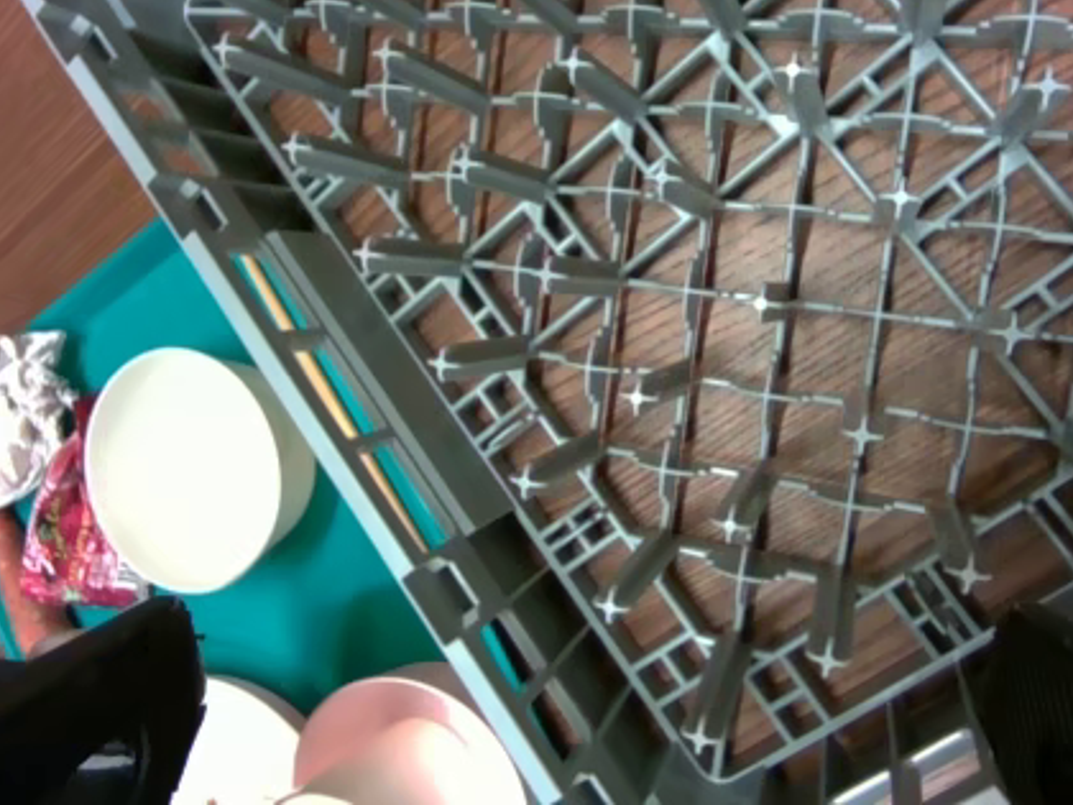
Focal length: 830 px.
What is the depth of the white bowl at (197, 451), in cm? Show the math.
Physical size ≈ 11.6 cm
Opposite edges: (124, 367), (253, 560)
Apparent size = √((253 − 124)² + (560 − 367)²) = 232 px
Distance = focal length × physical size ÷ apparent size = 830 × 11.6 ÷ 232 = 41.5 cm
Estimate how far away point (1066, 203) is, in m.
0.310
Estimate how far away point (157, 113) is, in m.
0.376
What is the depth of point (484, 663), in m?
0.299
